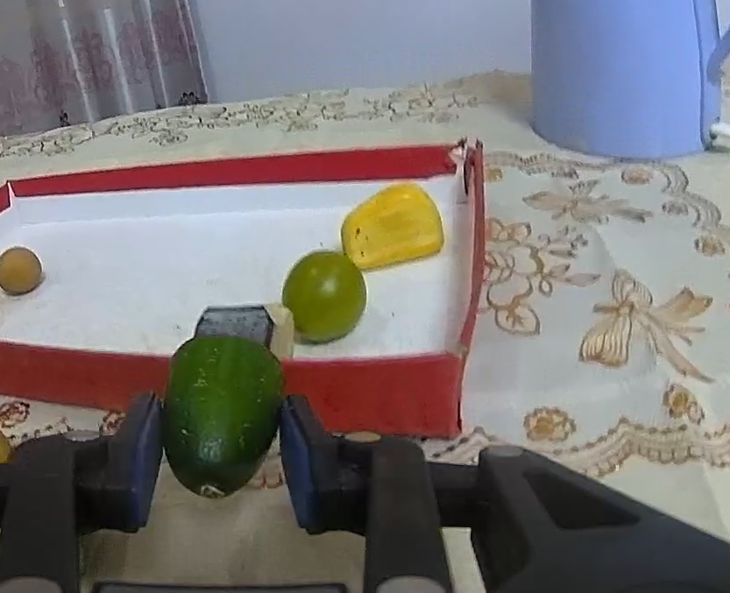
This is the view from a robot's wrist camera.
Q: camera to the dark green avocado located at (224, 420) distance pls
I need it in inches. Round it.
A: 5 in.
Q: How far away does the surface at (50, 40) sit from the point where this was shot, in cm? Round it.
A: Looks like 108 cm.
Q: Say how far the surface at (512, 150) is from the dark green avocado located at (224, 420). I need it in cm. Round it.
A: Estimated: 37 cm.
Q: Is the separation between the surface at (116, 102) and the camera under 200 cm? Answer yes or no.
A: yes
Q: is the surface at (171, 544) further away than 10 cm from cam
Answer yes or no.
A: yes
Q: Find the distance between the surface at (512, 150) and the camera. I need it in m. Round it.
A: Approximately 0.45 m.
